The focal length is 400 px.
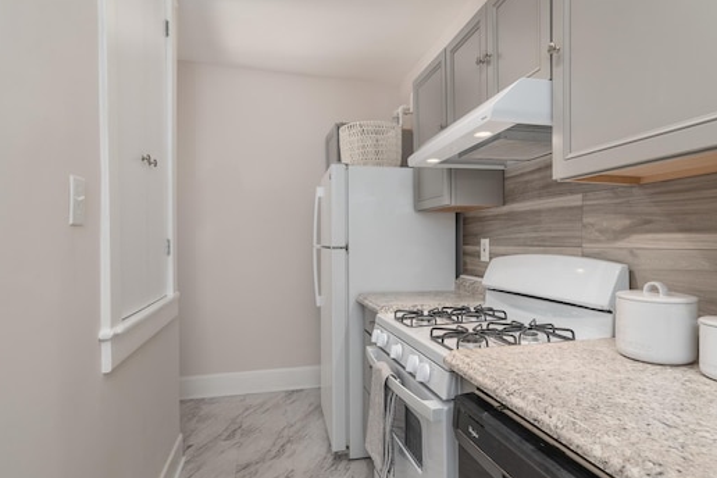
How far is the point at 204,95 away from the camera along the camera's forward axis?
10.4 feet

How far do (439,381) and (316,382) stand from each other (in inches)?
96.2

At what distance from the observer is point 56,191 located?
994 mm

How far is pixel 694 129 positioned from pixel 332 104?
2933 millimetres

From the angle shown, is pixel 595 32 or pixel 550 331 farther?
pixel 550 331

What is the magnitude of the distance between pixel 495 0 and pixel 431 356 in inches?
51.5

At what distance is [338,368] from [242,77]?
7.84 feet

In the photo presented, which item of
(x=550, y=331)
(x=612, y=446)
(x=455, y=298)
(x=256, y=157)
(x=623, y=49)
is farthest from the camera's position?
(x=256, y=157)

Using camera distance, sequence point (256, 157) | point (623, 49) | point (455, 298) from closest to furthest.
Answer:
point (623, 49) → point (455, 298) → point (256, 157)

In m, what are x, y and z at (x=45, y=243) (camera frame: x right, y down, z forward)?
(-0.70, 0.01, 0.95)

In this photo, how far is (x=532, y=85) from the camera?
1123mm

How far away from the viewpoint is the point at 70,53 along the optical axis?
42.3 inches

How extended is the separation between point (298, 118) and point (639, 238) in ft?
8.94

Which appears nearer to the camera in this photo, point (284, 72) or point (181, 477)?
point (181, 477)

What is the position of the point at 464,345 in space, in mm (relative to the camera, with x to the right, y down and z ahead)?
(327, 324, 1176)

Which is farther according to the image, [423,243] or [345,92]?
[345,92]

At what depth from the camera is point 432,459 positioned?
109 centimetres

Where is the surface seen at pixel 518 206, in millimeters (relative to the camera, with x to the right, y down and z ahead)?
(779, -156, 1857)

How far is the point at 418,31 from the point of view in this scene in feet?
8.65

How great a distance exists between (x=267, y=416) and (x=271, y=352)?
560 millimetres

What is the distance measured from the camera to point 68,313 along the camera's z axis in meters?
1.06

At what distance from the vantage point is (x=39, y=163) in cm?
93

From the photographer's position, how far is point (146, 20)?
1.75 metres
